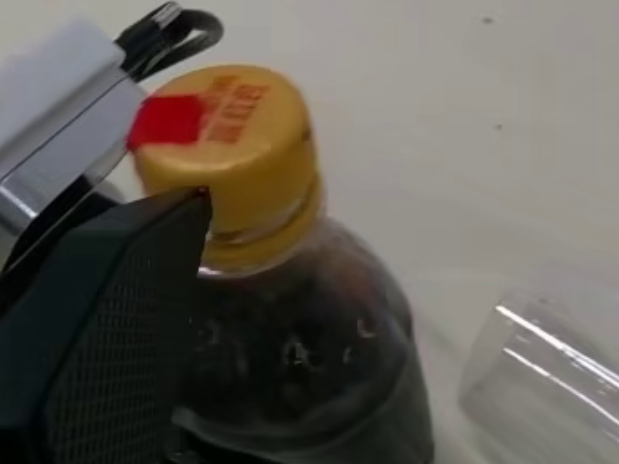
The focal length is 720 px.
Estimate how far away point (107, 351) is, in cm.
6.8
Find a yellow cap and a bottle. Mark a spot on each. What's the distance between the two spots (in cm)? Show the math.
Yellow cap: at (251, 154), depth ≈ 11.1 cm
Bottle: at (304, 443), depth ≈ 14.3 cm
Difference in the image plane ≈ 5.9 cm
Depth difference = 14.3 - 11.1 = 3.2 cm
Total distance = sqrt(difference in the image plane^2 + depth difference^2) = sqrt(5.9^2 + 3.2^2) = 6.7 cm
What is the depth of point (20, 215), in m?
0.14
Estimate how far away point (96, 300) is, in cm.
6.7
